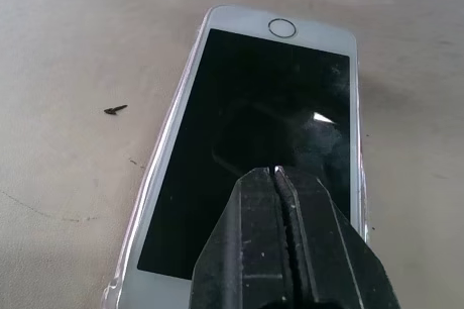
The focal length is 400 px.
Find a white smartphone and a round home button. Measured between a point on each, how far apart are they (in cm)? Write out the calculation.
White smartphone: at (267, 94), depth ~ 14.0 cm
Round home button: at (282, 28), depth ~ 15.5 cm
Offset across the image ~ 2.9 cm
Depth offset = 15.5 - 14.0 = 1.5 cm
Total distance = sqrt(offset across the image**2 + depth offset**2) = sqrt(2.9**2 + 1.5**2) = 3.3 cm
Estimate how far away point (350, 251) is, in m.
0.063
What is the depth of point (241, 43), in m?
0.149
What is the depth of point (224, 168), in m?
0.120
